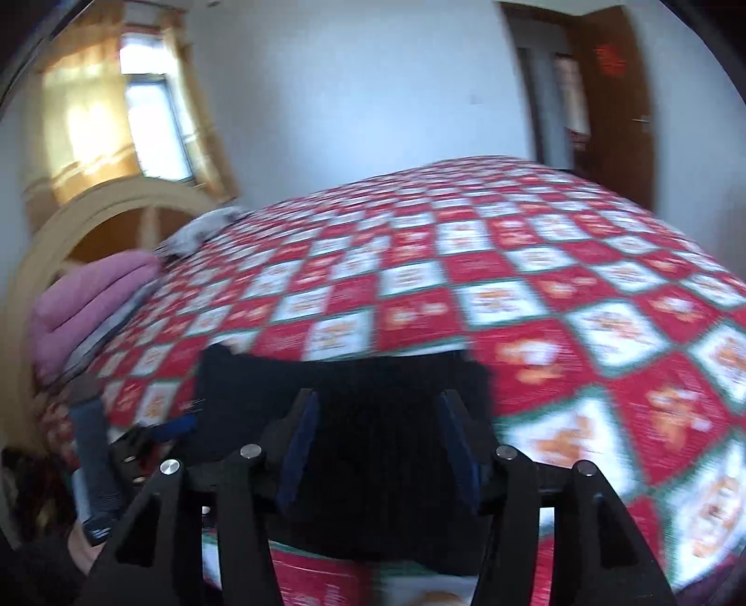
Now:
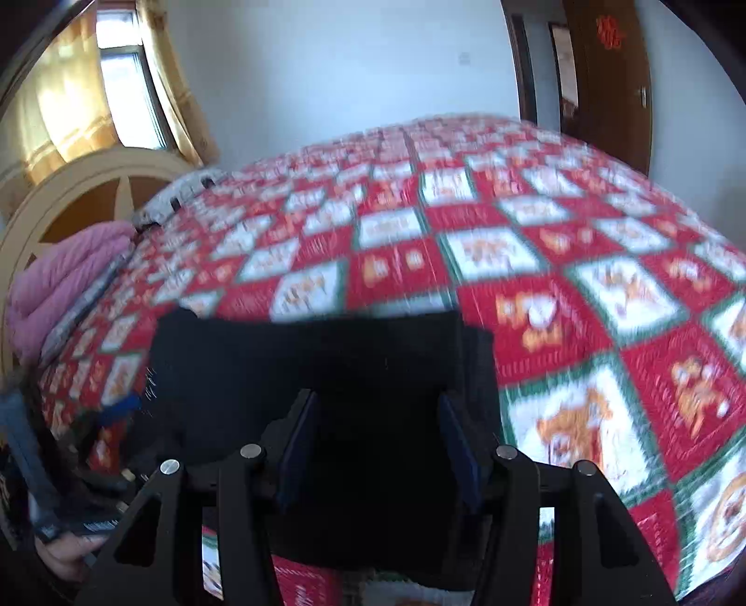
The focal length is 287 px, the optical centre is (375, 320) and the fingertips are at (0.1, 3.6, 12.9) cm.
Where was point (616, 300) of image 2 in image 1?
[607, 338]
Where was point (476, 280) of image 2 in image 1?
[487, 326]
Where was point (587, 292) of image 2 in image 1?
[582, 332]
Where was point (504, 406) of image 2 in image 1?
[504, 430]
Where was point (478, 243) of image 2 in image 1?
[489, 292]
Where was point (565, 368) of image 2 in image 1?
[558, 398]
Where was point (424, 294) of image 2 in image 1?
[442, 338]
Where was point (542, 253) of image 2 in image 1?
[545, 299]
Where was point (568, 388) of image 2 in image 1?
[560, 414]
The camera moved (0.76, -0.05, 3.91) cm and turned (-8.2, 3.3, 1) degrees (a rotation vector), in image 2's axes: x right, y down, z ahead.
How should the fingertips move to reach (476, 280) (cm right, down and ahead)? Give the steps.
Match in image 1: (487, 326)
Lens distortion: small
With the camera's turn undone = (487, 326) rotated by (8.2, -3.3, -1) degrees = (469, 283)
Parallax in x = 469 - 476 = -7 px, too small to triangulate
Depth by eye: about 22.6 cm
Right of the camera: about 8.3 cm
Down from the camera: about -3.3 cm
Offset = (right, down, depth) - fingertips = (8.3, -3.3, 22.6) - (0.1, 3.6, 12.9) = (8.2, -6.9, 9.7) cm
Would closing now pinch that exact spot? no
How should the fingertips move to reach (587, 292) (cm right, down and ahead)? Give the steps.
Match in image 1: (582, 332)
Lens distortion: large, but it mostly cancels out here
With the camera's turn undone = (582, 332) rotated by (8.2, -3.3, -1) degrees = (559, 288)
Parallax in x = 559 - 587 = -28 px
Pixels from centre = 559 - 375 = 184 px
Depth = (focal length * move right - pixels from centre * move ahead) / parallax = (287 * 0.76 - 184 * 3.91) / (-28) = (218.12 - 719.44) / (-28) = -501.32 / (-28) = 17.9 cm
Right of the camera: about 16.5 cm
Down from the camera: about -2.2 cm
Offset = (right, down, depth) - fingertips = (16.5, -2.2, 17.9) - (0.1, 3.6, 12.9) = (16.4, -5.8, 5.0) cm
Would closing now pinch that exact spot? no
